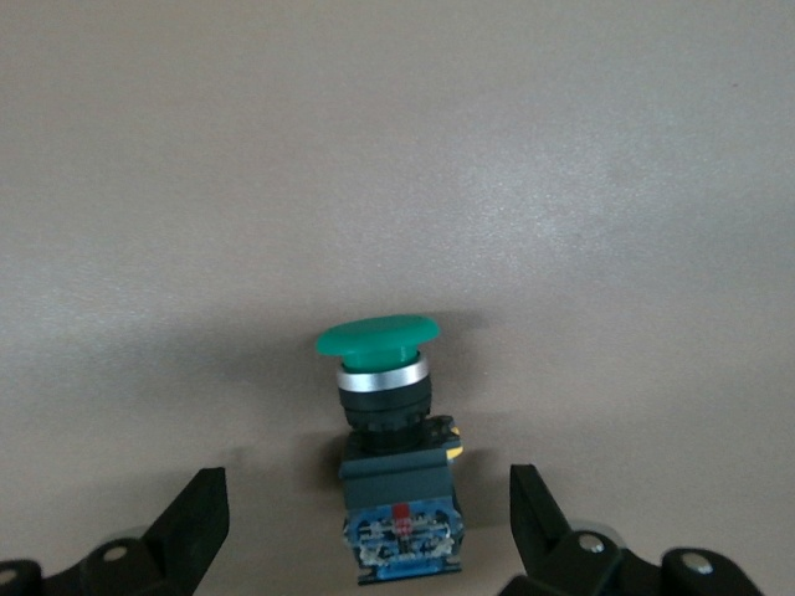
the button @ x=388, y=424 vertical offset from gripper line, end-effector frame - 2.7 cm up
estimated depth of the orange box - orange box not visible
